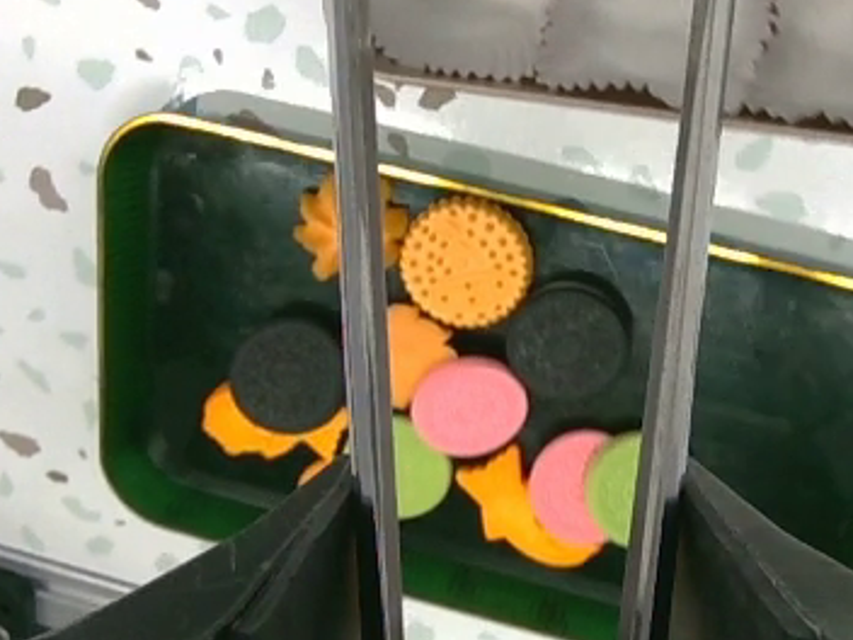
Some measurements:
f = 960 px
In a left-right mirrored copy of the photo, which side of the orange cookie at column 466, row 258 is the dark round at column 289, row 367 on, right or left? right
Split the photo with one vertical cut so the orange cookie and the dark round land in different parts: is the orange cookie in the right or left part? right
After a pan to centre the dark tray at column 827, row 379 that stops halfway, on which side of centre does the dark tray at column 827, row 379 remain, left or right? right
